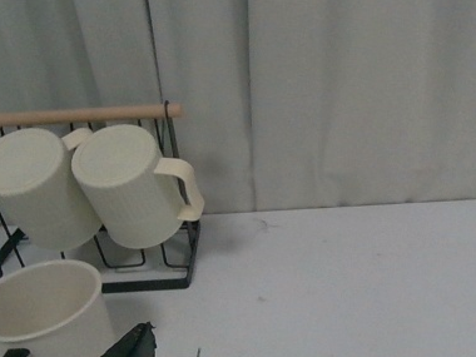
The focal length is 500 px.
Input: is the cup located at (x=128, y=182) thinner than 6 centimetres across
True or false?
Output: False
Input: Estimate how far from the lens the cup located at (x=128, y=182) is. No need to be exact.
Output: Around 41 centimetres
